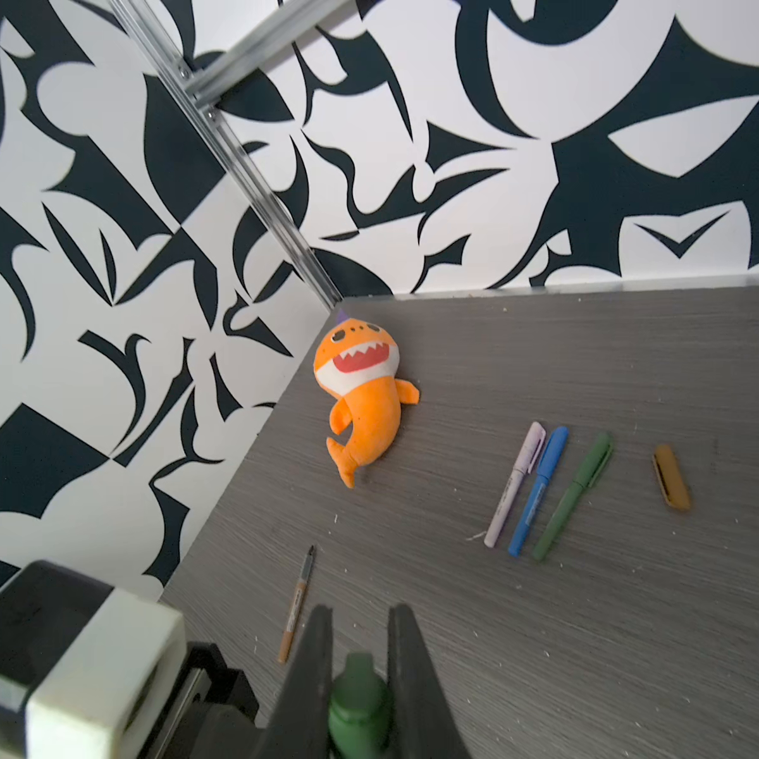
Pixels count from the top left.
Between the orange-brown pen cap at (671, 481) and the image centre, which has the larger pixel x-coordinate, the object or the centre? The object
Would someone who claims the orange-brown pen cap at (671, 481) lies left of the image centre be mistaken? Yes
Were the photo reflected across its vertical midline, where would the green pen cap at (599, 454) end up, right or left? Left
